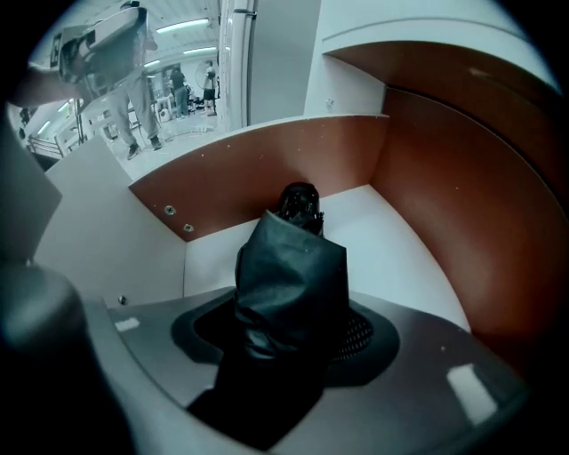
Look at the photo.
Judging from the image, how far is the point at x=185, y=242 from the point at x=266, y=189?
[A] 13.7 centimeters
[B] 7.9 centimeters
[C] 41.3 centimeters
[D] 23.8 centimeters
A
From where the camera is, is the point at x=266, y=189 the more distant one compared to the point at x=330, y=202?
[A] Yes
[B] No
B
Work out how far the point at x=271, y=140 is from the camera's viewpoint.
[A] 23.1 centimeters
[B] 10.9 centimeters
B
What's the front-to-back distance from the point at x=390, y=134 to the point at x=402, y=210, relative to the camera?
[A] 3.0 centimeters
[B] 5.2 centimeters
A
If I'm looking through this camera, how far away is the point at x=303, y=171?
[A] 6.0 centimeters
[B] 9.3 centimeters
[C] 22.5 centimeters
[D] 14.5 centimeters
D
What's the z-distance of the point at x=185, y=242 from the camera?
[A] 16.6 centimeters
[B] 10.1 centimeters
A
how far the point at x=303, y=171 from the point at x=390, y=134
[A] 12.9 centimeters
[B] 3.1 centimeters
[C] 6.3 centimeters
A
